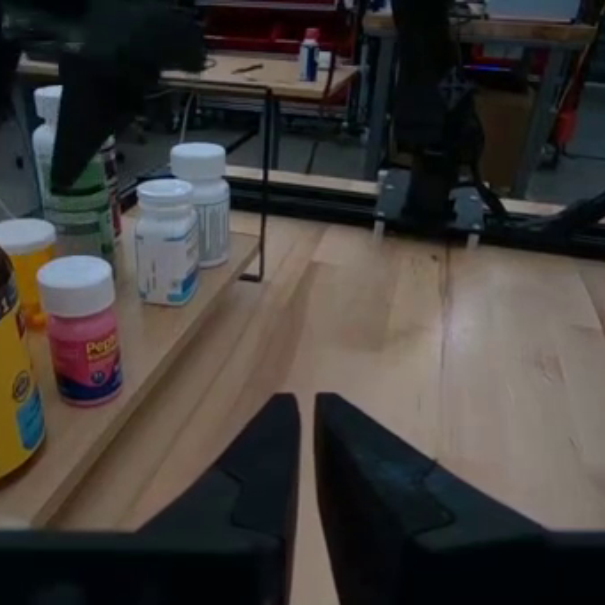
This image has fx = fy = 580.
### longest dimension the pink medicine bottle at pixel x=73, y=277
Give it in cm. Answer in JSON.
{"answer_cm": 8.3}

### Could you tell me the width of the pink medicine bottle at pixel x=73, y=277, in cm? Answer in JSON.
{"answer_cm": 3.6}

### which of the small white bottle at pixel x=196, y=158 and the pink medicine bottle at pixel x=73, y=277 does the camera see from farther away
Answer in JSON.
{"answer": "small white bottle"}

